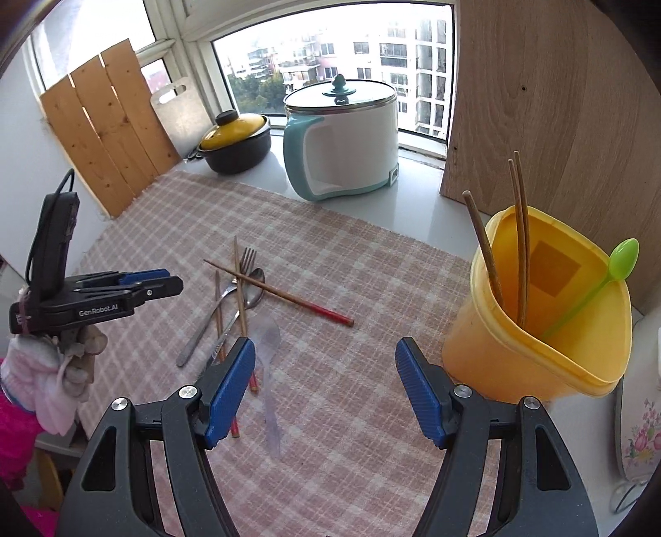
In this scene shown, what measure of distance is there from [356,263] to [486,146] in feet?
0.805

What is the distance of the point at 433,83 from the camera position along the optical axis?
33.1cm

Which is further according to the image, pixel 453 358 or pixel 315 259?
pixel 315 259

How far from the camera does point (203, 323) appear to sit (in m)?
0.287

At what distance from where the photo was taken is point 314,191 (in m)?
0.343

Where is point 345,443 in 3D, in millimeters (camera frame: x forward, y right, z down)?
(197, 18, 156)

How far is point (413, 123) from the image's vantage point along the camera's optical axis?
0.424m

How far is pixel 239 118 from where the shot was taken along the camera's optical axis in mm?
430

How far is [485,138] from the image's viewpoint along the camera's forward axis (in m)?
0.255

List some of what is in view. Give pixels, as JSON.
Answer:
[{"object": "shiny green plastic spoon", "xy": [619, 258]}, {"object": "yellow container", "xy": [533, 331]}]

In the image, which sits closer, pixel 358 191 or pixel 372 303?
pixel 372 303

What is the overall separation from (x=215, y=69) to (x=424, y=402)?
2.771ft

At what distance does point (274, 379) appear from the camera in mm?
242

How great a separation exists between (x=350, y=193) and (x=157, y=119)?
58.7 cm

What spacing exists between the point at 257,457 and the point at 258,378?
0.281 feet

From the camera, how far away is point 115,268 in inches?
15.22

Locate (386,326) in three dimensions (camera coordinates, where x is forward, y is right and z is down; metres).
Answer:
(0.257, 0.062, 0.054)

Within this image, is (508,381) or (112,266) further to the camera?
(112,266)
